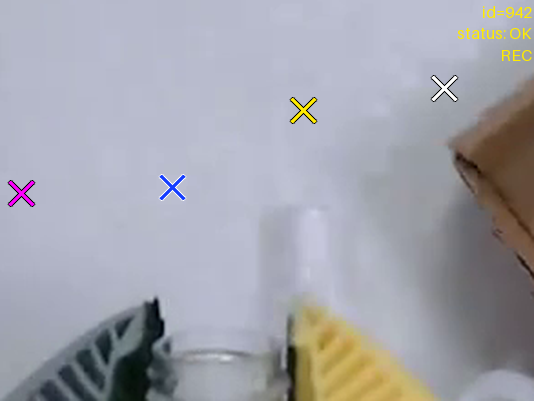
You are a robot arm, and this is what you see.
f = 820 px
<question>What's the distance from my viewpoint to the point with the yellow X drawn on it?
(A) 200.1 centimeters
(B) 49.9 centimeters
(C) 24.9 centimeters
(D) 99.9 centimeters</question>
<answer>C</answer>
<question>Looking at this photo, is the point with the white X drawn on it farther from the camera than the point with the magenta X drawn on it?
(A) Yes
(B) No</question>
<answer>B</answer>
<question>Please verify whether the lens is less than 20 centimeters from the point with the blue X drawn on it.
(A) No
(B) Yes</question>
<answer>A</answer>
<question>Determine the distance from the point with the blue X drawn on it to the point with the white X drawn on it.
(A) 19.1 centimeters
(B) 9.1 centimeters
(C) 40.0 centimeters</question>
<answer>B</answer>
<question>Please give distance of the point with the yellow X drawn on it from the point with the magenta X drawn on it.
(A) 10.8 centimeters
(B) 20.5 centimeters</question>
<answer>A</answer>
